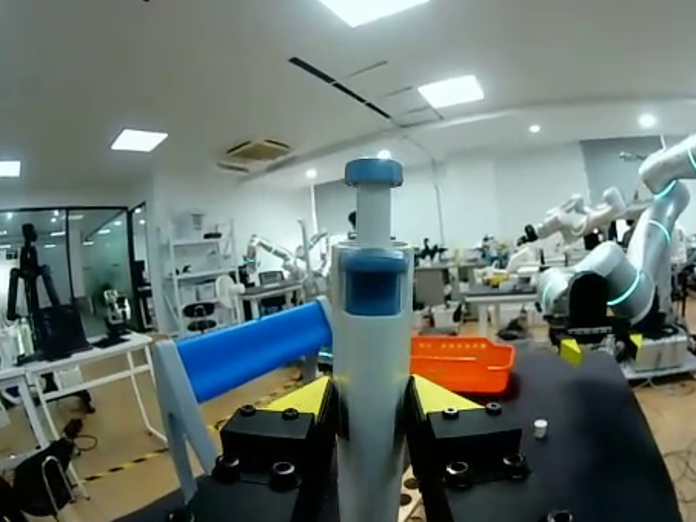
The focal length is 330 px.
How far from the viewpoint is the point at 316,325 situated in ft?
1.607

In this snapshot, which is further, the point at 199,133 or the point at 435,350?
the point at 199,133

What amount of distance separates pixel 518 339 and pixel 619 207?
1.422 meters

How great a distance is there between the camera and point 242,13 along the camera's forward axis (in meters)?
1.547

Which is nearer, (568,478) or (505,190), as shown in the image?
(568,478)

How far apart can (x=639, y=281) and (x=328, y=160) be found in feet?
15.702

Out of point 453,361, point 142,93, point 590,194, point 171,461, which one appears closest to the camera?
point 453,361

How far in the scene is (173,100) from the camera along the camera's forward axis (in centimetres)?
246.9

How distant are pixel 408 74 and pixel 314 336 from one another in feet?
9.383

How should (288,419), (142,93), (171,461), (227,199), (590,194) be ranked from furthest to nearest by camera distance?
(227,199), (590,194), (142,93), (171,461), (288,419)

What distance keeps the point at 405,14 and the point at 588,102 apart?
2.644 metres

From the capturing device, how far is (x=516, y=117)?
3442 mm

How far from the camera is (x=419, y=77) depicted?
2673 mm

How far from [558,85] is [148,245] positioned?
5850 mm

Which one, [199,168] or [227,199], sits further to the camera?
[227,199]

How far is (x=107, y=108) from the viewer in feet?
7.213

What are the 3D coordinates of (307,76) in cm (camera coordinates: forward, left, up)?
(251.9, 37.7, 161.0)

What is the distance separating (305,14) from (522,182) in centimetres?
432.6

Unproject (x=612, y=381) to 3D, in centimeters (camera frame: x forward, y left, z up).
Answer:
(51.0, -57.6, -27.0)

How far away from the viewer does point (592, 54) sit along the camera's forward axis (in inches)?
73.28

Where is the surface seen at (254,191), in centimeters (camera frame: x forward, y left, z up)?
(578.9, 172.9, 127.1)

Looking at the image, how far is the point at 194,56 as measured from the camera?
1.891m

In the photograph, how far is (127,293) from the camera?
491.8 cm
